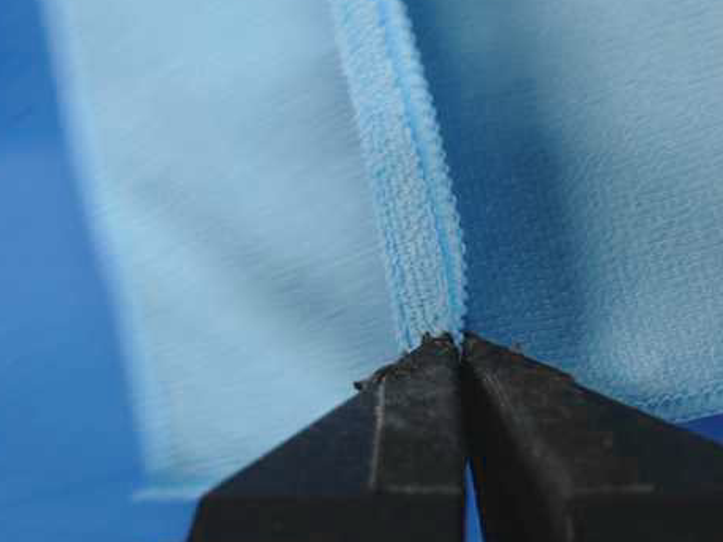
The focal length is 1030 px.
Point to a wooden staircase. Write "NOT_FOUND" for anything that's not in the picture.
NOT_FOUND
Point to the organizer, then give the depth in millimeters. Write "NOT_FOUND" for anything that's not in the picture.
NOT_FOUND
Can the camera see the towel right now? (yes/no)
yes
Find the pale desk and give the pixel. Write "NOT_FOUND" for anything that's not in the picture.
NOT_FOUND
